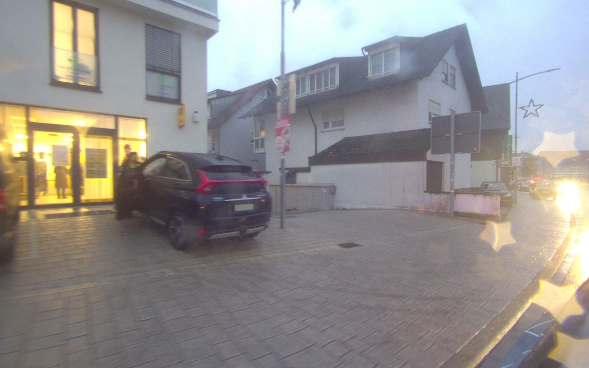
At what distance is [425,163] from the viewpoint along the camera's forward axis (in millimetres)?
13118

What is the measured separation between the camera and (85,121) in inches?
368

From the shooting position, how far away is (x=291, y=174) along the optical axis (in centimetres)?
1848

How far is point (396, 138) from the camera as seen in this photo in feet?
51.9

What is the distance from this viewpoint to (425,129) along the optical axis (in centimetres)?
1582

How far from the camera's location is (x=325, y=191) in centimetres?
1620

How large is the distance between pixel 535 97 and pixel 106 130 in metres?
24.7

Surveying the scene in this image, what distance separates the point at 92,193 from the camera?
9.47 metres

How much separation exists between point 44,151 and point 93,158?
1175mm

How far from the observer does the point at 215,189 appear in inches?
204

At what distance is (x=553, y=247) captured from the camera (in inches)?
280

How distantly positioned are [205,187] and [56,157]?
21.3 ft

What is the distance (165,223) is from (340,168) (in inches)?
452

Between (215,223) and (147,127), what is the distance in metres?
6.63

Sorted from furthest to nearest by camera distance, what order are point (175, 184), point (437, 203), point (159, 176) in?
1. point (437, 203)
2. point (159, 176)
3. point (175, 184)

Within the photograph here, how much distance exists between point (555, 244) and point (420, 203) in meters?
5.96

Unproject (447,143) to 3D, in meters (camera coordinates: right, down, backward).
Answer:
(6.26, -1.41, -12.18)

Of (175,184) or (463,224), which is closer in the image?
(175,184)

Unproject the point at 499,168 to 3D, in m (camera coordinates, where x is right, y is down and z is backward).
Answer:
(19.98, -1.08, -29.05)

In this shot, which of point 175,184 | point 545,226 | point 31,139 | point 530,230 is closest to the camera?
point 175,184

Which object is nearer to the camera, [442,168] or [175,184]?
[175,184]

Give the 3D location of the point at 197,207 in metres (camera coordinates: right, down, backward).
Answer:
(-1.51, 0.41, -4.93)

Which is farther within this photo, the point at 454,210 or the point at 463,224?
the point at 454,210
